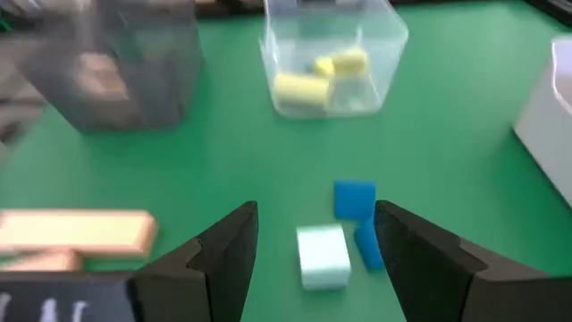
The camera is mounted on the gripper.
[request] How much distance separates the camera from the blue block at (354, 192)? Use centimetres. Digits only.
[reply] 22.5
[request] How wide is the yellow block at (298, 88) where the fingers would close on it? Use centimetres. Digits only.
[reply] 2.8
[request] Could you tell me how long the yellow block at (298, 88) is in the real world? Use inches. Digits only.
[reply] 2.3
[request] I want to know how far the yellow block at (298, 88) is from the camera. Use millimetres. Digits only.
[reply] 296
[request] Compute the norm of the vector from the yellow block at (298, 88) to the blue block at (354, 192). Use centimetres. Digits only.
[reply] 12.8
